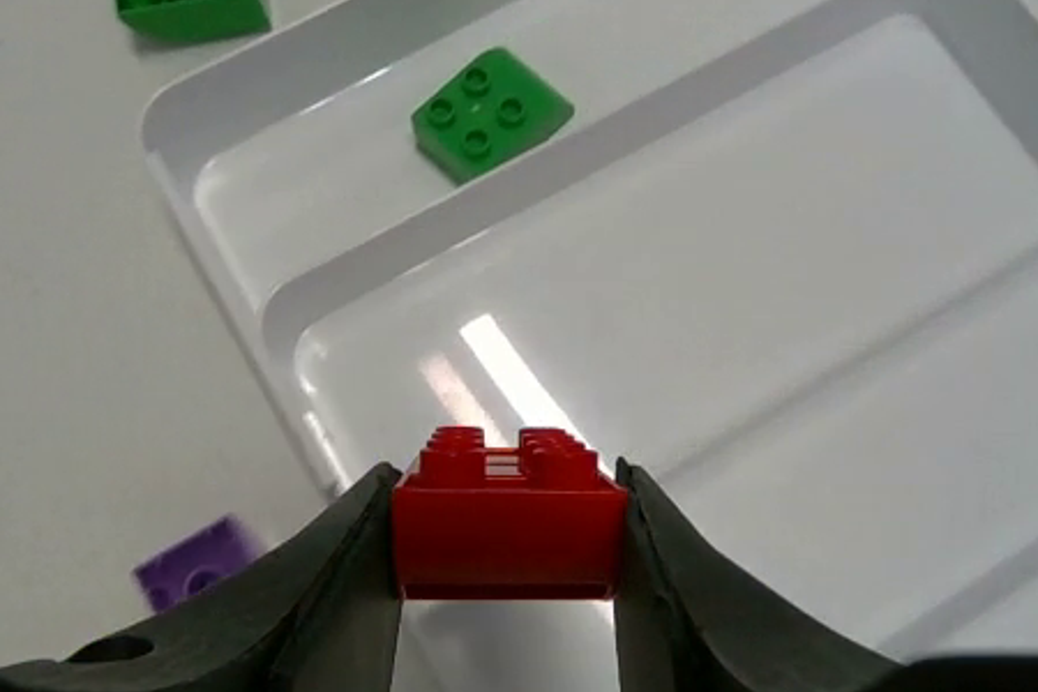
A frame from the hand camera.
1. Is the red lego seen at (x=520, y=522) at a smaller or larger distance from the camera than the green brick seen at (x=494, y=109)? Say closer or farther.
Closer.
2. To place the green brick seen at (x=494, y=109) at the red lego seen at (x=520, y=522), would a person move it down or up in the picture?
Down.
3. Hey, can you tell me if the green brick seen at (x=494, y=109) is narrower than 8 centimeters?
Yes.
